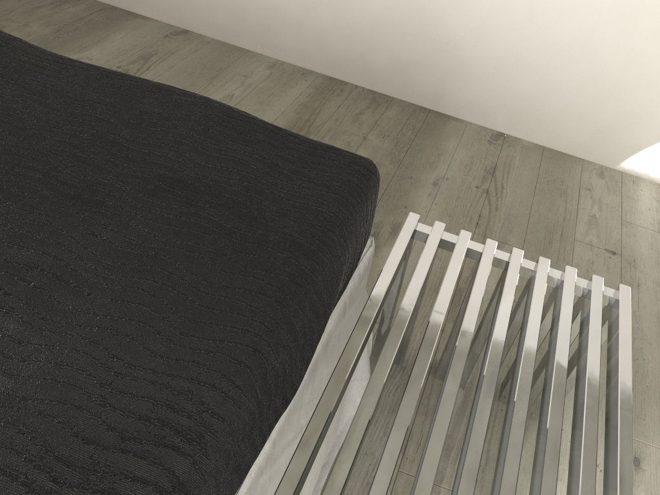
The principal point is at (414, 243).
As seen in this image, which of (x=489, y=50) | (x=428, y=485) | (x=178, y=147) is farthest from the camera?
(x=489, y=50)

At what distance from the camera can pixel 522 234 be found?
2.36m

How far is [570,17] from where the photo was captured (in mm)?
2488

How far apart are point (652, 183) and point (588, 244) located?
0.72 meters

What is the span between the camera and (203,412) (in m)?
0.73

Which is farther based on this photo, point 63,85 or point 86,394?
point 63,85

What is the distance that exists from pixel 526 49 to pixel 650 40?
532 millimetres

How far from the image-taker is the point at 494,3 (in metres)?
2.54

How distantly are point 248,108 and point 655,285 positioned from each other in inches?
77.3

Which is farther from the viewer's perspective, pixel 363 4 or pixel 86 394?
pixel 363 4

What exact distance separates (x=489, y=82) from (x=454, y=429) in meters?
1.77

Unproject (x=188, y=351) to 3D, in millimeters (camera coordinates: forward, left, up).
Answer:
(784, 315, -151)

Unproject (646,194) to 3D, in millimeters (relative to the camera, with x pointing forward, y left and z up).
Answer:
(2767, -1139, 237)

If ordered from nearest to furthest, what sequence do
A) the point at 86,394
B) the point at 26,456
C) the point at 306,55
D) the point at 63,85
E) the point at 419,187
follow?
the point at 26,456, the point at 86,394, the point at 63,85, the point at 419,187, the point at 306,55

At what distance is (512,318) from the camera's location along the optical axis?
5.01 ft

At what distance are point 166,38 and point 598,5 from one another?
7.09ft

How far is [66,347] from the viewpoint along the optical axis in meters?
0.75

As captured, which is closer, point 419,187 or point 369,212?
point 369,212

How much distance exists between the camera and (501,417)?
1.71 m

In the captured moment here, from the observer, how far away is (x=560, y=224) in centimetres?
246

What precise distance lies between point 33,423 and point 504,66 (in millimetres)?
2464

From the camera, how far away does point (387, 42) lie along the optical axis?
2798 mm

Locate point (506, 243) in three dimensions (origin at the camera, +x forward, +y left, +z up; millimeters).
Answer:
(2301, -378, 0)
